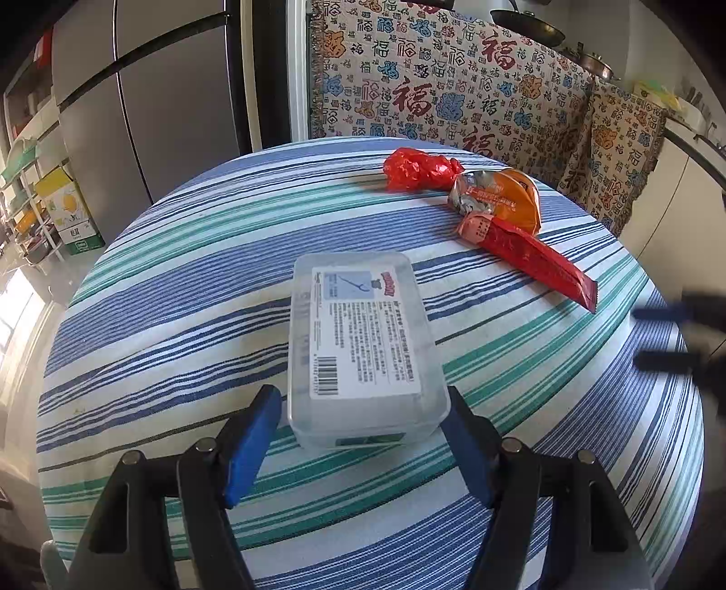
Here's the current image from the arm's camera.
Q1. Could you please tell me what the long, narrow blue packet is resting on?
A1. The long, narrow packet is actually red, and it is resting on the striped tablecloth.

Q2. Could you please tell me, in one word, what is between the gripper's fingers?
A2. Box

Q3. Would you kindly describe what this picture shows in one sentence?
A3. A gripper's two fingers are on either side of a clear plastic box with a printed label on a striped tablecloth, with some red and orange packets nearby and a patterned cloth hanging in the background.

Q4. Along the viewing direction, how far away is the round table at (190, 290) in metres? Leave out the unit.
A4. 0.163

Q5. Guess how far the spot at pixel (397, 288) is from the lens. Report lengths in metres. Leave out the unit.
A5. 0.132

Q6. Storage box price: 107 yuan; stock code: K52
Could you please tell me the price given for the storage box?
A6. 107 yuan

